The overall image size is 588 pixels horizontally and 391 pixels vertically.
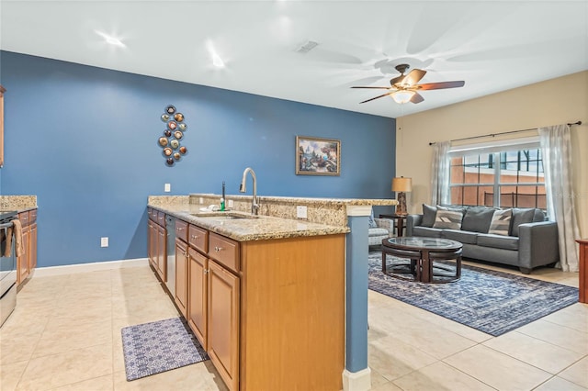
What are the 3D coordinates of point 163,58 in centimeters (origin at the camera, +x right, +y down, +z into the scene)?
(-162, -169, 400)

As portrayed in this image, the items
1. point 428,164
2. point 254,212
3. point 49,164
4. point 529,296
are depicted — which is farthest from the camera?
point 428,164

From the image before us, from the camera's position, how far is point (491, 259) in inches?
179

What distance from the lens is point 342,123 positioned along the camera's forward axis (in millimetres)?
6516

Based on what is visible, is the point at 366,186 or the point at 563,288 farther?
the point at 366,186

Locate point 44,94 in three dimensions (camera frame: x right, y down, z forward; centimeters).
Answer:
(-308, -125, 400)

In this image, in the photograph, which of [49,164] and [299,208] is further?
[49,164]

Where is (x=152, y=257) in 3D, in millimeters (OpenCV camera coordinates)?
(-1747, 768, 4012)

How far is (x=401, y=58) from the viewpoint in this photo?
13.0ft

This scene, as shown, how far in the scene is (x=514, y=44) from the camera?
3.56 meters

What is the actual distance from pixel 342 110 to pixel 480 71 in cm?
264

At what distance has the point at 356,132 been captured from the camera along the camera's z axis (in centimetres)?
670

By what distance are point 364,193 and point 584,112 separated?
365cm

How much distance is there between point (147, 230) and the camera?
15.0 feet

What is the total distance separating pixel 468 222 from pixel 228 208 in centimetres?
398

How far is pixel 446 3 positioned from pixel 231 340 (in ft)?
10.3

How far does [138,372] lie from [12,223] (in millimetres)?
1756

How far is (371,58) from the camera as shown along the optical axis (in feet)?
13.0

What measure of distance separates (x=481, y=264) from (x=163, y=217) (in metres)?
4.46

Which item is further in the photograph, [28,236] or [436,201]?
[436,201]

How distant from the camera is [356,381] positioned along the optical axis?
5.73 ft

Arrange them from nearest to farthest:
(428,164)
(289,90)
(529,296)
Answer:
(529,296), (289,90), (428,164)

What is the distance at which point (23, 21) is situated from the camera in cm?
317
